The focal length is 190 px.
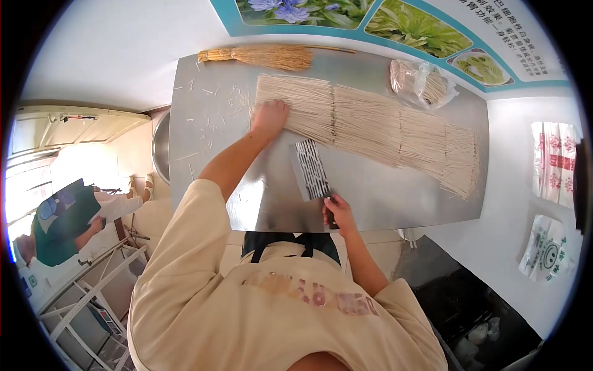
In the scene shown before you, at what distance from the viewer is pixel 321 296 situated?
28.6cm

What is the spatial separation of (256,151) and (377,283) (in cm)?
46.5

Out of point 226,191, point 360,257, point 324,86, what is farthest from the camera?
point 324,86

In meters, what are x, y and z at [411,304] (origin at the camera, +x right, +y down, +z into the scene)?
(0.245, 0.252, 0.294)

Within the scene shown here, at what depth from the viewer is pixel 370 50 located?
52.1 cm

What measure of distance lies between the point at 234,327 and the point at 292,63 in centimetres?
68.5

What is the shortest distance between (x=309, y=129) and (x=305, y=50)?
0.282 m

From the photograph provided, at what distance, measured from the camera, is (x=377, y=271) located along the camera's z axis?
446 mm

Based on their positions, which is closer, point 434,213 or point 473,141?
point 473,141

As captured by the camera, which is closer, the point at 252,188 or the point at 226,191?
the point at 226,191

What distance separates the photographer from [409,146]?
24.22 inches

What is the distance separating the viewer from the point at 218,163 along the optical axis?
13.94 inches

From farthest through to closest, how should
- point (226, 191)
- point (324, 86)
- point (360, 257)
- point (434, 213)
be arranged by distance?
1. point (434, 213)
2. point (324, 86)
3. point (360, 257)
4. point (226, 191)

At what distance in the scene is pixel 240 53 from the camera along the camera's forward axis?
51.0 centimetres

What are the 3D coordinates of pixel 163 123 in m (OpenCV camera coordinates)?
(-1.025, -0.480, 1.125)

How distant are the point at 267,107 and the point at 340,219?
390mm

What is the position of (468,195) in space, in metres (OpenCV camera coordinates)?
(0.896, 0.048, 0.689)

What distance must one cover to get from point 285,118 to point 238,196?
316mm

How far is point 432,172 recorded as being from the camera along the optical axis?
656 mm

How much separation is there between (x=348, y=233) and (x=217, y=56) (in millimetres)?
738

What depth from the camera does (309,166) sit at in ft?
2.001

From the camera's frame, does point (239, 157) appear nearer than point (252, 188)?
Yes

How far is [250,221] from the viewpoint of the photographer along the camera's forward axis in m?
0.664
